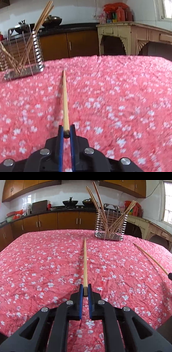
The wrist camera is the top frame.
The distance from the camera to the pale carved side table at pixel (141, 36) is 28.3 in.
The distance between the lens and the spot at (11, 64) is 12.0 in.
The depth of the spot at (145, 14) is 52.9 in.
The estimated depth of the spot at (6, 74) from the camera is 12.2 in.
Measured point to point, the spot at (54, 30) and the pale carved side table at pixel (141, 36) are 46.2 in apart.
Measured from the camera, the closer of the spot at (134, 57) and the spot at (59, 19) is the spot at (134, 57).
